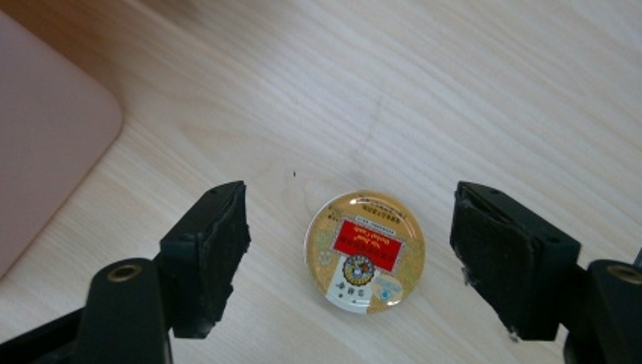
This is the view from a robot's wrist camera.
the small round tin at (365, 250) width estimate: 6.8 centimetres
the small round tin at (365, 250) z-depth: 18.9 centimetres
